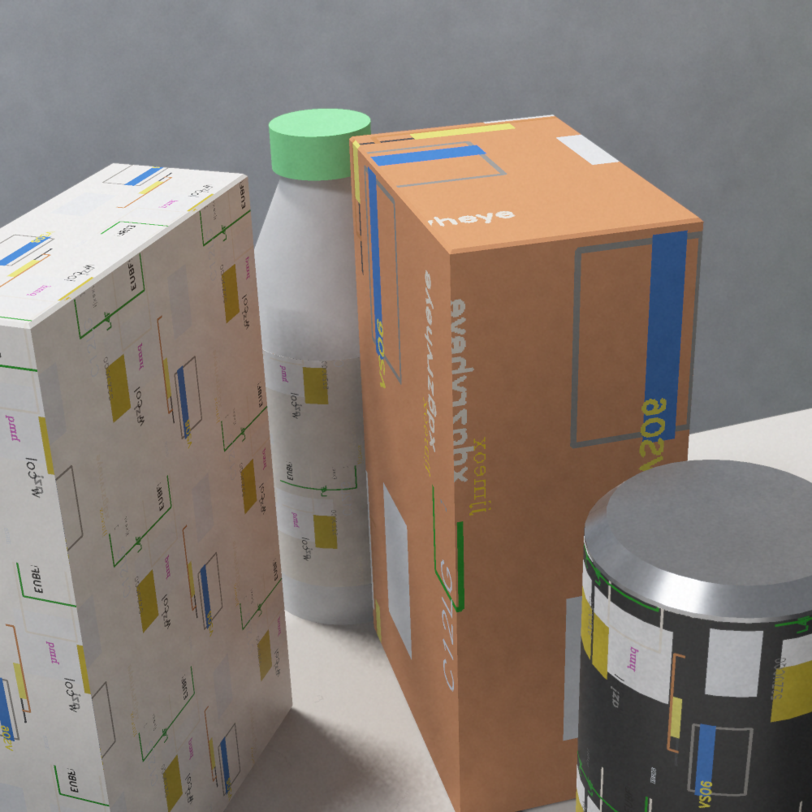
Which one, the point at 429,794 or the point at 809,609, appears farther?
the point at 429,794

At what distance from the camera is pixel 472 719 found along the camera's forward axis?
0.367 m

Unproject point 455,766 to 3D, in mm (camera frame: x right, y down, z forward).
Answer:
(13, 96, 377)

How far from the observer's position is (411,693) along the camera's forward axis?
0.420 m

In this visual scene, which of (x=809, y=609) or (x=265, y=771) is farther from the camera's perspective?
(x=265, y=771)

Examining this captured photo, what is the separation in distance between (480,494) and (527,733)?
0.077m

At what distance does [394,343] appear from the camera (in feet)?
1.224

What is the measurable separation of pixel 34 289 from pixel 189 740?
134mm

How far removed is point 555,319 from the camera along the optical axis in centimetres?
32.2

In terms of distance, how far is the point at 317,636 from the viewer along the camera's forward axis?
0.461 m

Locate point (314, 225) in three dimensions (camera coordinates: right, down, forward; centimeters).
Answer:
(-2.7, -5.3, 41.4)

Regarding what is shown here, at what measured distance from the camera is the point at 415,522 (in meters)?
0.381

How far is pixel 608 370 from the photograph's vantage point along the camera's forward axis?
13.07 inches

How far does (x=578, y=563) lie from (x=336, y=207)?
13.1 centimetres

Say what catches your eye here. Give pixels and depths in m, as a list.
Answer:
- box [507, 420]: 0.331 m

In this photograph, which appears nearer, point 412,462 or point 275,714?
point 412,462

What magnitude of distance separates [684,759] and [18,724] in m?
0.154

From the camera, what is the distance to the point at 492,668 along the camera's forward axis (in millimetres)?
362
